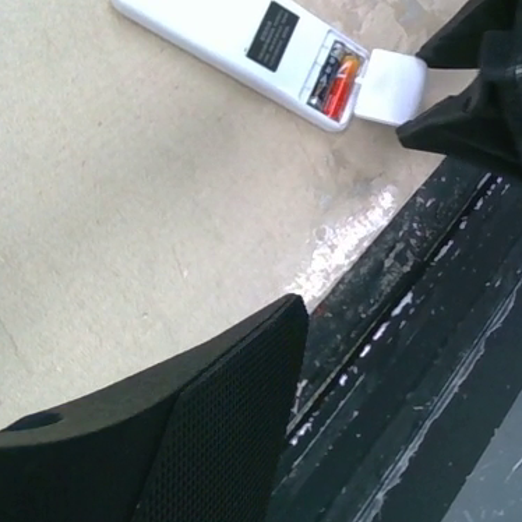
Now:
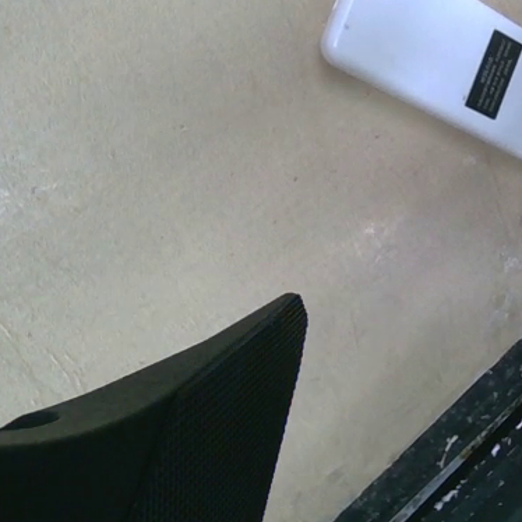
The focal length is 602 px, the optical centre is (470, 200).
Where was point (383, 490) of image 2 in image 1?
hidden
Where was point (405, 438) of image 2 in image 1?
hidden
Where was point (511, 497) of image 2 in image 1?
[368, 427]
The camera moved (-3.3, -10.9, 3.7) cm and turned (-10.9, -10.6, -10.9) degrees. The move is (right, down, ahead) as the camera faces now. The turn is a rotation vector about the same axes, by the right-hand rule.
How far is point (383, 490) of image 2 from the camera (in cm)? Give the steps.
In image 1: hidden, so can't triangulate
Depth ≈ 29.8 cm
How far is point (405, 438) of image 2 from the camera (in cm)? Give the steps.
In image 1: hidden, so can't triangulate
Depth ≈ 29.9 cm
